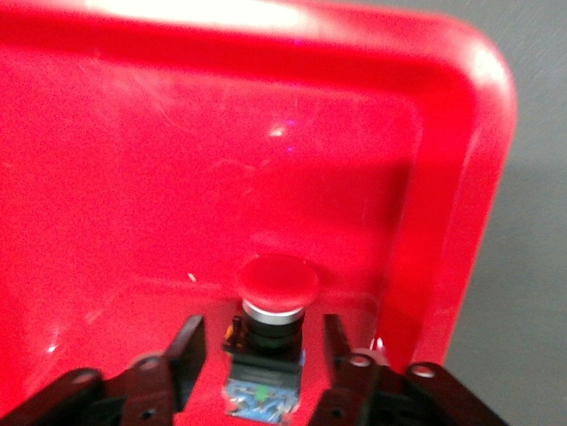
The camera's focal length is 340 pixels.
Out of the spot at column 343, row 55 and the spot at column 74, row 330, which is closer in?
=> spot at column 343, row 55
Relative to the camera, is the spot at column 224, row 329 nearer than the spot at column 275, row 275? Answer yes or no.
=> no
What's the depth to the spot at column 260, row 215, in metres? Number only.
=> 0.165
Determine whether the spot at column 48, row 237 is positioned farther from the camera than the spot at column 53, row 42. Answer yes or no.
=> yes
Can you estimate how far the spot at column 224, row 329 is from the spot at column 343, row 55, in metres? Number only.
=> 0.146
